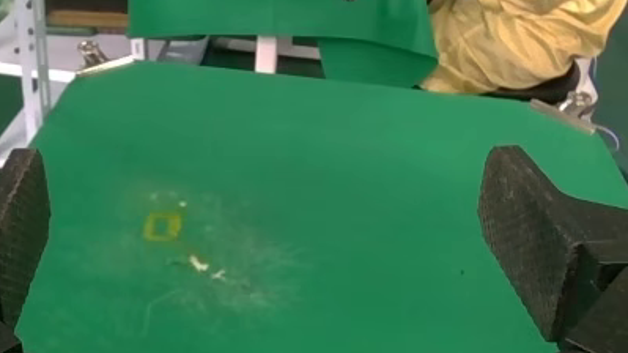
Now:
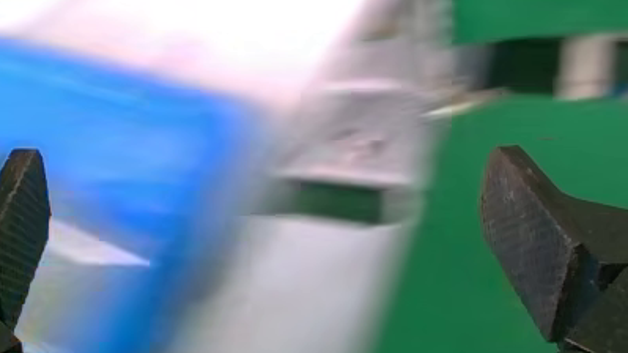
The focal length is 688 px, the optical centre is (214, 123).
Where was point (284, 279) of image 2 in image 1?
out of view
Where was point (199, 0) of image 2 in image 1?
out of view
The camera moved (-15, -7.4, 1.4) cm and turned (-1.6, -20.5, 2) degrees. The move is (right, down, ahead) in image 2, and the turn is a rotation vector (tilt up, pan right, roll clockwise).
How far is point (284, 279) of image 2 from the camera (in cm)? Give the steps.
Match in image 1: out of view, so can't triangulate
Estimated depth ≈ 77.3 cm
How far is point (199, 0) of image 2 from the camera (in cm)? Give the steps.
Match in image 1: out of view, so can't triangulate
Estimated depth ≈ 53.7 cm
